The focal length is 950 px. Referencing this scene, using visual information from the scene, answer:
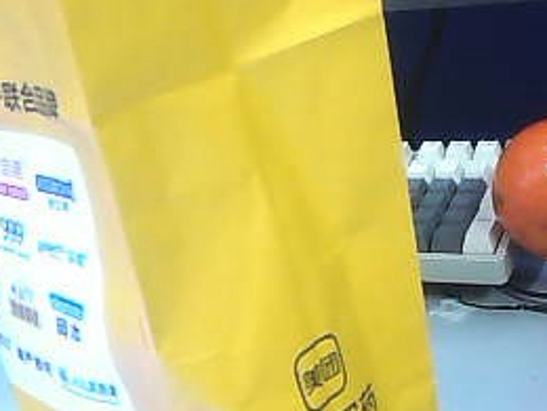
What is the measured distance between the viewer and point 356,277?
0.914 feet

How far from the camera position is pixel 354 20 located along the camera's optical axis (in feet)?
0.867

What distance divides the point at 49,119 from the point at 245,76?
0.050 metres

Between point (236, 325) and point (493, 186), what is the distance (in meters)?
0.326

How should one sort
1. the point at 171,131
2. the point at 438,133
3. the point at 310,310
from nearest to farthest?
the point at 171,131, the point at 310,310, the point at 438,133

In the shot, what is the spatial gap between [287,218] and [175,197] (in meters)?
0.036

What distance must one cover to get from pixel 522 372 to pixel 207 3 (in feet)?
1.036

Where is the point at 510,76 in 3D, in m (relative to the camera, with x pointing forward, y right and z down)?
(0.663, 0.165, -0.089)

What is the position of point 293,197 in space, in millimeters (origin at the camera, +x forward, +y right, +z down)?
(260, 5, -2)

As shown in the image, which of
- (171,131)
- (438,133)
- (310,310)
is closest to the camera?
(171,131)

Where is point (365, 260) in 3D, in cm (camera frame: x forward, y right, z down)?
(28.0, 2.7, 1.6)

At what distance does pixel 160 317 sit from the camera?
0.241 metres

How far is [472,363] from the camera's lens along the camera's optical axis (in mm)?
497

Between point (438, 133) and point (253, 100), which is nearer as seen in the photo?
point (253, 100)

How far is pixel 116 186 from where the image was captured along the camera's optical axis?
0.229 m

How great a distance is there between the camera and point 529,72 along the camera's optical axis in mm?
658

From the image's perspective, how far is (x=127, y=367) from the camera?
256 mm

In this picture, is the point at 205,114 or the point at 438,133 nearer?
the point at 205,114

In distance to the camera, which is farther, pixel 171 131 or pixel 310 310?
pixel 310 310

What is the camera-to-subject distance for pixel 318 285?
0.268m

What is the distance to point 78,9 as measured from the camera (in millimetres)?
216

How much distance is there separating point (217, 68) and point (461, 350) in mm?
314

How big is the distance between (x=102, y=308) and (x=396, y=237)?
90 millimetres
